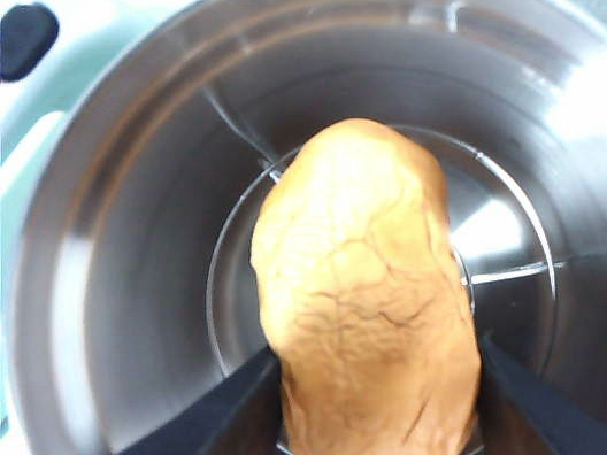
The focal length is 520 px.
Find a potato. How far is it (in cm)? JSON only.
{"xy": [366, 319], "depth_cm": 10.6}
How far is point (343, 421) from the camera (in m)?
0.11
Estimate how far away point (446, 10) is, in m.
0.12
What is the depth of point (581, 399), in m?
0.14
